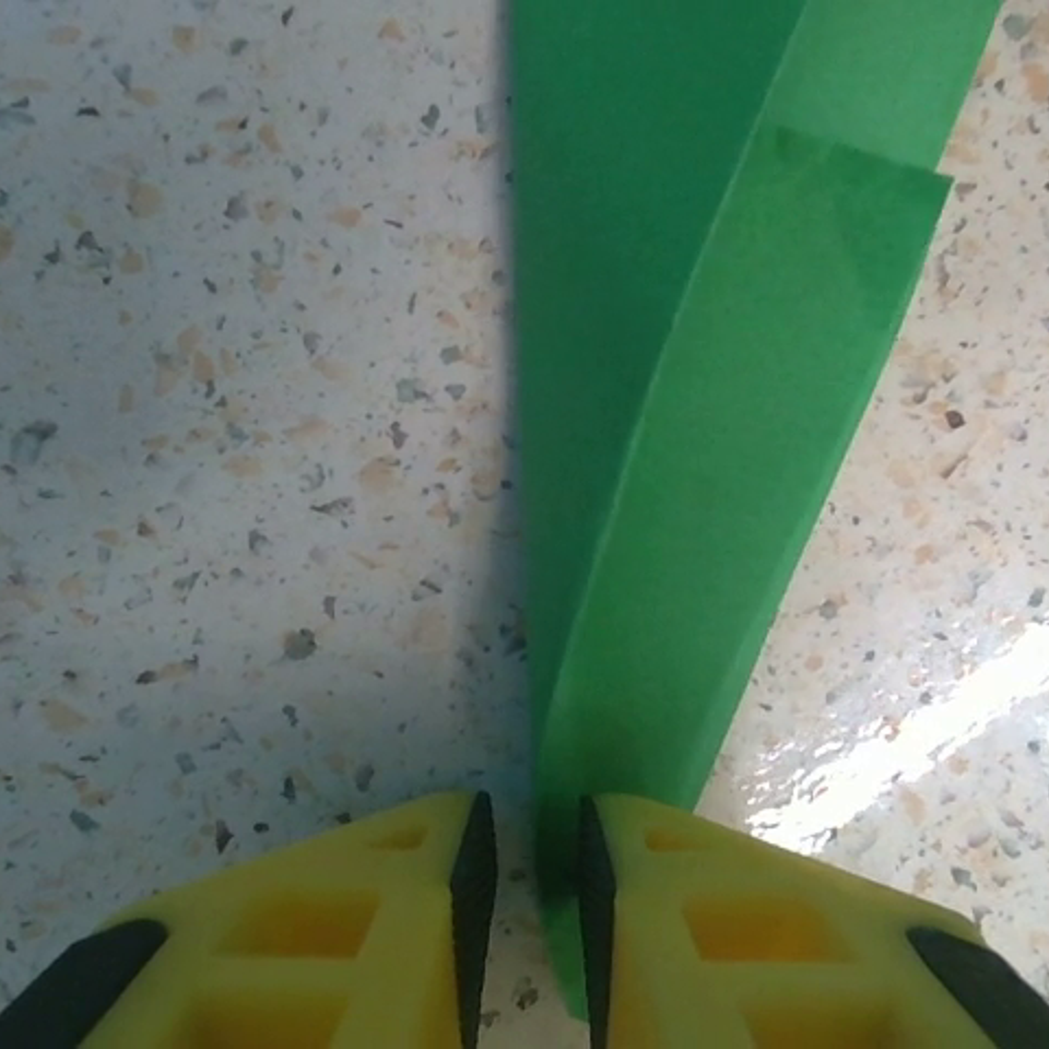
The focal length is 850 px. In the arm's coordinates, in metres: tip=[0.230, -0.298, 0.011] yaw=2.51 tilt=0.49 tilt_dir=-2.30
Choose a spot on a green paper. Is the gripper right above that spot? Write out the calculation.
Green paper: pixel (733, 195)
Going straight down, the gripper lands at: (533, 835)
Offset right in the picture ≈ 0.021 m
Offset up in the picture ≈ 0.069 m
Picture right, in the arm's axes = (cos(yaw), sin(yaw)) = (cos(2.51), sin(2.51)) = (-0.807, 0.590)
Picture up, in the arm's axes = (-sin(yaw), cos(yaw)) = (-0.590, -0.807)
Move = offset right × picture right + offset up × picture up = 0.021 × (-0.807, 0.590) + 0.069 × (-0.590, -0.807) = (-0.058, -0.043) m
Target = tip + move = (0.230, -0.298) + (-0.058, -0.043) = (0.172, -0.341) m
Length of the move = √((-0.058)² + (-0.043)²) = 0.072 m
Lined up (within 0.02 m)? 0.072 ≥ 0.02, so no
